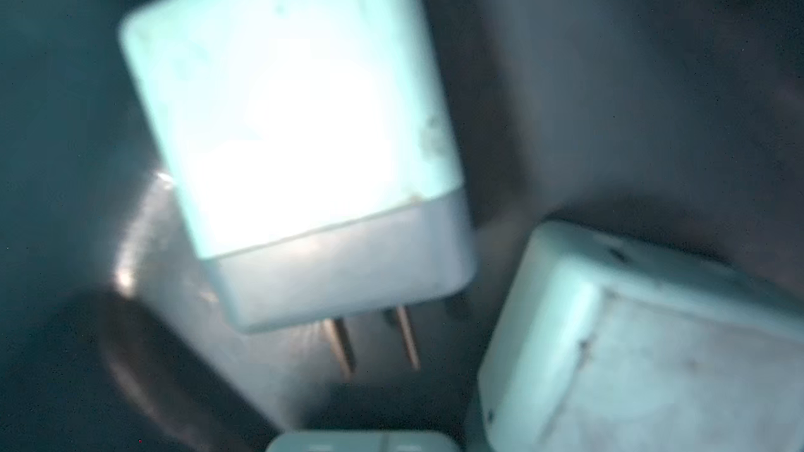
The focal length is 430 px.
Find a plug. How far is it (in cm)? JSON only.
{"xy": [281, 60], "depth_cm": 5.3}
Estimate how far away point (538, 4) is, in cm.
6.7
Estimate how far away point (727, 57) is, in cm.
6.7
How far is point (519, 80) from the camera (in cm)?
7.2
